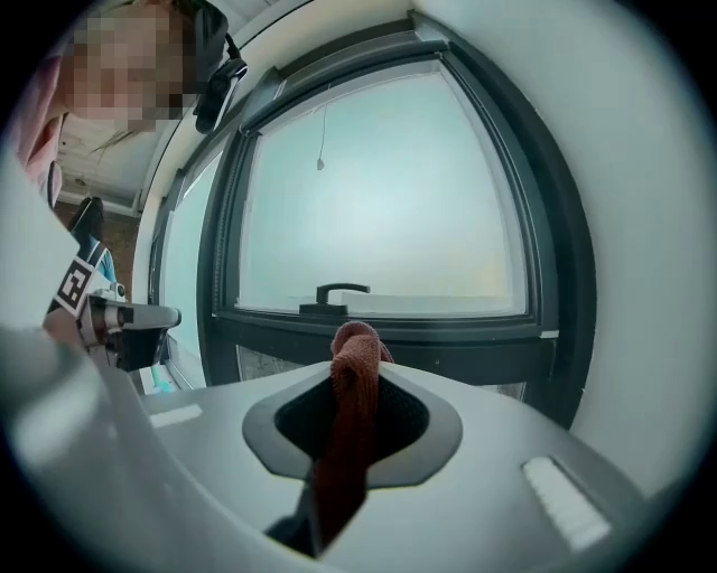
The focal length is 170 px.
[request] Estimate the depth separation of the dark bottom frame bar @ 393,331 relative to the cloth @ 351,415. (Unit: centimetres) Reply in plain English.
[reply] The distance from the camera to the dark bottom frame bar @ 393,331 minus the distance to the cloth @ 351,415 comes out to 18.4 centimetres.
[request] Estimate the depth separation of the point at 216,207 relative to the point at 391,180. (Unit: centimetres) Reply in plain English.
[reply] The distance from the camera to the point at 216,207 minus the distance to the point at 391,180 comes out to 12.6 centimetres.
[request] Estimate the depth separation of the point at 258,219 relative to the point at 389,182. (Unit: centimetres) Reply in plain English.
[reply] The distance from the camera to the point at 258,219 minus the distance to the point at 389,182 comes out to 18.0 centimetres.
